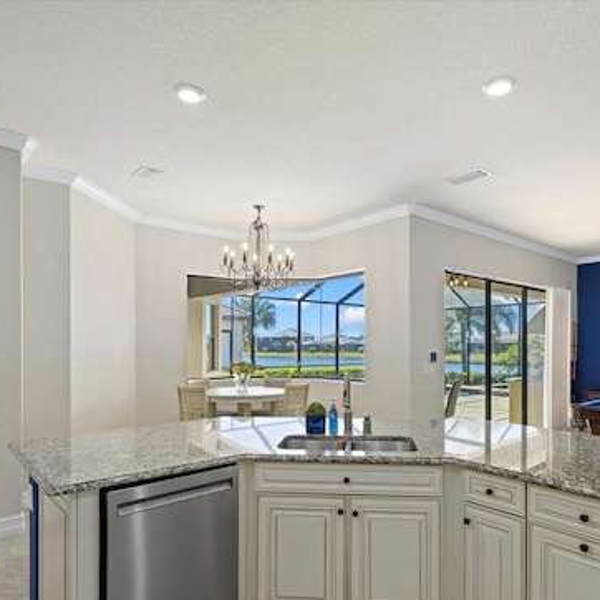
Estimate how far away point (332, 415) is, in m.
2.84
